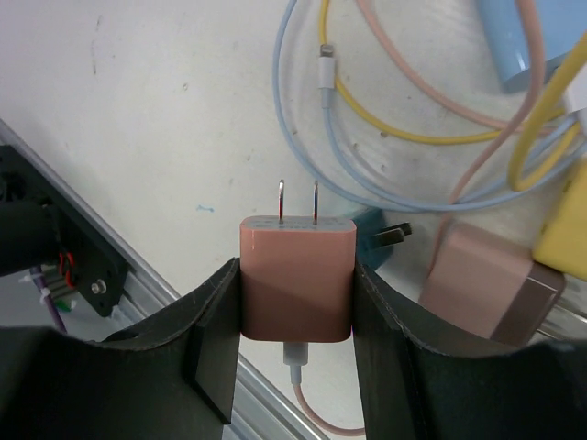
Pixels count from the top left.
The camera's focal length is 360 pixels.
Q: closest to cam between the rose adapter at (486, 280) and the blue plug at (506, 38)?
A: blue plug
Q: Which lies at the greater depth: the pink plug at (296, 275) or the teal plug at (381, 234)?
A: teal plug
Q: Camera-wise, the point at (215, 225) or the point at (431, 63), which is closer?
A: point at (431, 63)
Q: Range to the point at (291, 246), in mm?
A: 123
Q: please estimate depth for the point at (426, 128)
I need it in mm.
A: 164
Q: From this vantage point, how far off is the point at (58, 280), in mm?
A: 372
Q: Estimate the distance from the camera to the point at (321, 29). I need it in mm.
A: 176
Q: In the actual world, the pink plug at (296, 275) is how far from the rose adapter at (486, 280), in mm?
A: 77
